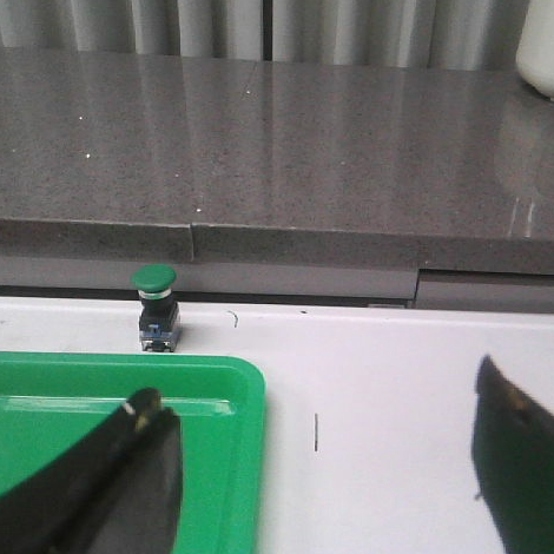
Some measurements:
I'd like the distance from the camera to the green button near column 153, row 277. Answer: Approximately 51.0 cm
Report the distance the green tray near column 12, row 409 lies ahead of the fingertips along the gripper's heading. Answer: Approximately 30.1 cm
Is the green tray near column 12, row 409 right of the gripper or left of it? Answer: Left
how far sideways is the green button near column 153, row 277 from the tool tip Answer: 14.4 cm left
